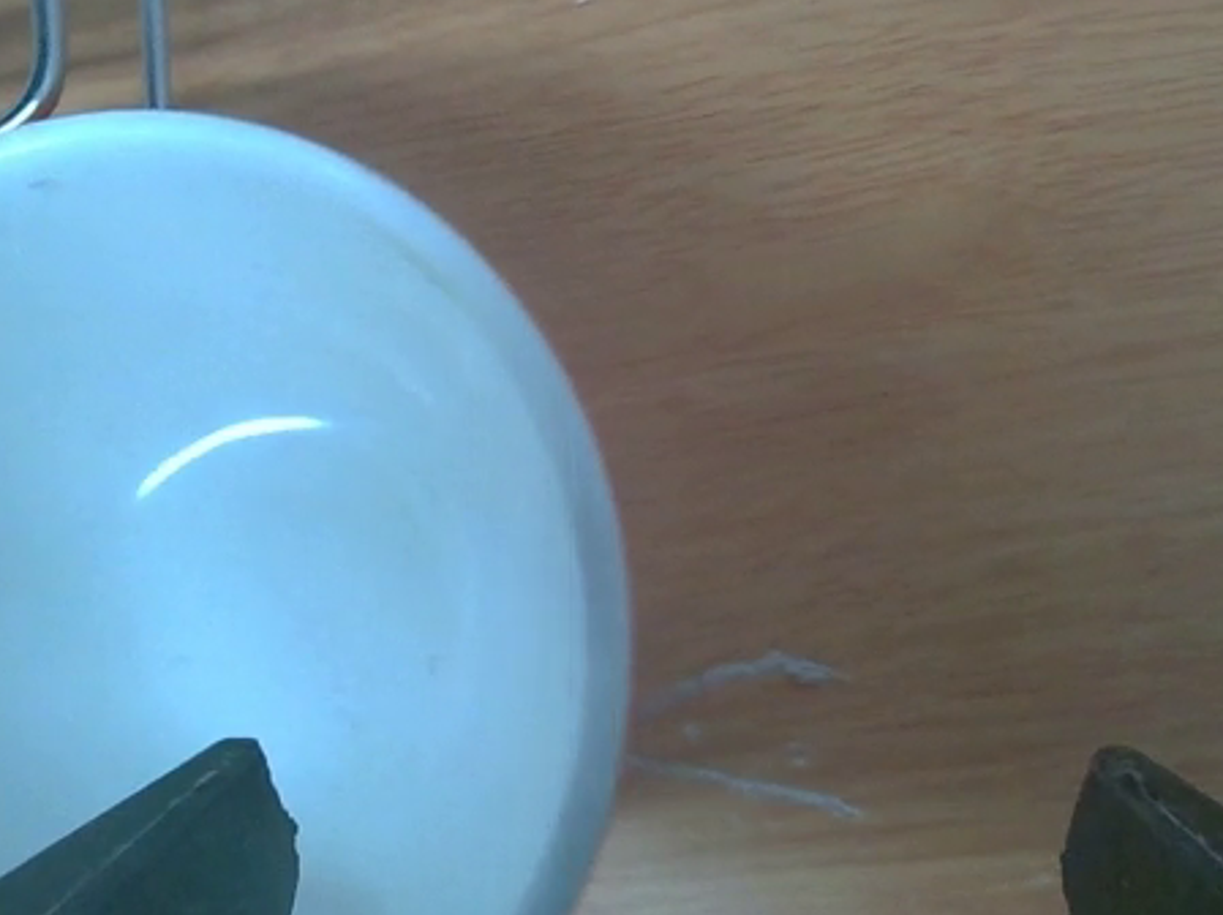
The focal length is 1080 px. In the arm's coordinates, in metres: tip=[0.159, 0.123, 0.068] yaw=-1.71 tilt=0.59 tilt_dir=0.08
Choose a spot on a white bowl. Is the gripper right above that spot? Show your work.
White bowl: pixel (200, 450)
Going straight down, the gripper lands at: (746, 710)
Error right in the picture ≈ -0.080 m
Error up in the picture ≈ 0.038 m
Picture right, in the arm's axes = (cos(yaw), sin(yaw)) = (cos(-1.71), sin(-1.71)) = (-0.139, -0.990)
Picture up, in the arm's axes = (-sin(yaw), cos(yaw)) = (0.990, -0.139)
Move = error right × picture right + error up × picture up = -0.080 × (-0.139, -0.990) + 0.038 × (0.990, -0.139) = (0.049, 0.074) m
Target = tip + move = (0.159, 0.123) + (0.049, 0.074) = (0.208, 0.197) m
Distance to move = √(0.049² + 0.074²) = 0.089 m
Lined up (within 0.02 m)? 0.089 ≥ 0.02, so no
